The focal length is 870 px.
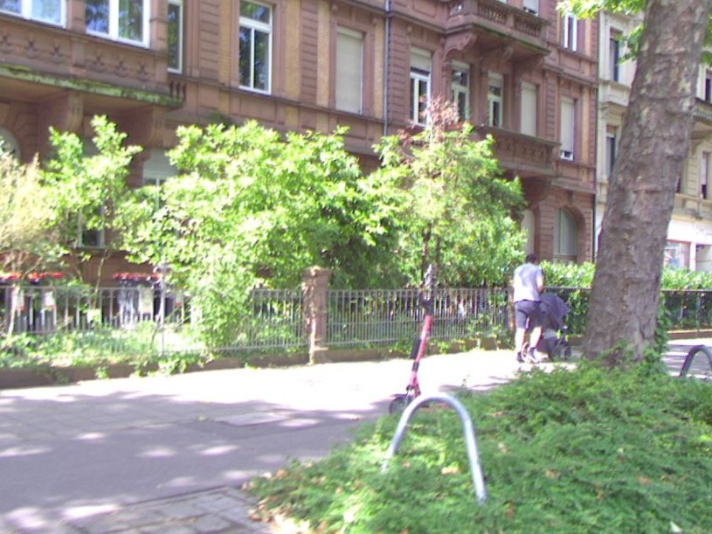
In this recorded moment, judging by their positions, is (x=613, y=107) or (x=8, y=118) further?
(x=613, y=107)

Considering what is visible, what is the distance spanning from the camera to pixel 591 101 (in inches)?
1312

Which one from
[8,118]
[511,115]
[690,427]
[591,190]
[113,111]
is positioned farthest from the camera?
[591,190]

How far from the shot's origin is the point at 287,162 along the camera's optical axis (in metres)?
14.9

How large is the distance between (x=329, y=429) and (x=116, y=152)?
8450 millimetres

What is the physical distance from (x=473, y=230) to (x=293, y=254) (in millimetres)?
5040

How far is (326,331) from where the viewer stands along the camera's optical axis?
1360cm

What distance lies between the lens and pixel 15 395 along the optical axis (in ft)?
29.0

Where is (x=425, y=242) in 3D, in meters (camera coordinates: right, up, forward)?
(1.31, 0.45, 17.29)

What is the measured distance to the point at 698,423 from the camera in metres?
6.65

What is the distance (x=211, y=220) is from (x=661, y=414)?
27.1 feet

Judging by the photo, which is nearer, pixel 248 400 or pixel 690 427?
pixel 690 427

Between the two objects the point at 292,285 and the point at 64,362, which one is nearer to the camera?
the point at 64,362

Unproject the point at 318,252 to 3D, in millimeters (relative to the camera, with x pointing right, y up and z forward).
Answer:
(-720, 268, 16080)

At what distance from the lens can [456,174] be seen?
16425 millimetres

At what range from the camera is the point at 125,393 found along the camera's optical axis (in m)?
9.32

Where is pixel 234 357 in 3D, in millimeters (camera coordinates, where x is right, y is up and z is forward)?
(-1750, -1249, 12303)

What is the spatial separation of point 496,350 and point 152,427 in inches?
398

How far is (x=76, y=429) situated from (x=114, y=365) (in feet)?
11.5

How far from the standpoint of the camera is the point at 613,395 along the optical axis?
21.7 feet

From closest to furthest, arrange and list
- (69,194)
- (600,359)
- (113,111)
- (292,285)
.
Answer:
(600,359)
(292,285)
(69,194)
(113,111)

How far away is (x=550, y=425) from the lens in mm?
6225

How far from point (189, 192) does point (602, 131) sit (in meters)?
24.2
